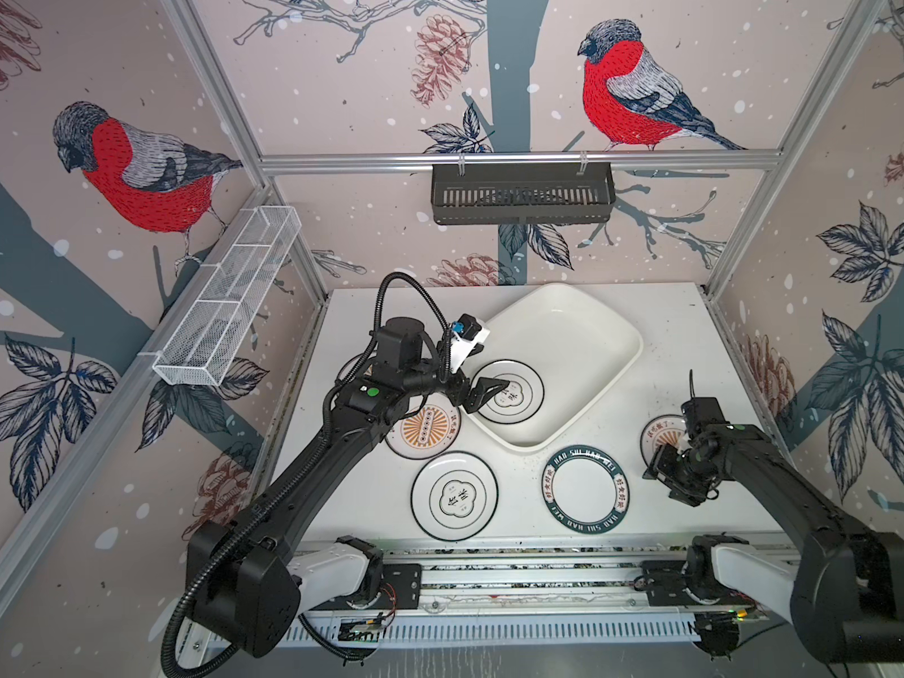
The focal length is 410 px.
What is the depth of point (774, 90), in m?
0.851
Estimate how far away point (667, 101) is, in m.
0.876
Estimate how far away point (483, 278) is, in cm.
125.2
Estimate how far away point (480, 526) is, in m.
0.805
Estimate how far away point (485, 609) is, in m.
0.728
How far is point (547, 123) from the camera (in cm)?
91.5
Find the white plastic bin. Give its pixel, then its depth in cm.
(582, 351), 109.4 cm
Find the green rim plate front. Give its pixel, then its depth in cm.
(585, 489), 86.1 cm
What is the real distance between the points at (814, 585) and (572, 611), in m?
0.433
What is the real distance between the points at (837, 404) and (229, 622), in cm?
102.3
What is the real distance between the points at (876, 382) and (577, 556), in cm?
62.2
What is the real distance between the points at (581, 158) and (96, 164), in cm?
85.2
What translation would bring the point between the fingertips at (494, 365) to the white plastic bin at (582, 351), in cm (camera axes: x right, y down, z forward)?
23.3, -0.3, 34.8
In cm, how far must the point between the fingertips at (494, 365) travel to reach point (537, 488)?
30.6
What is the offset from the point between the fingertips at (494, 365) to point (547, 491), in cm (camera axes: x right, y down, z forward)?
10.9, 27.1, 10.3
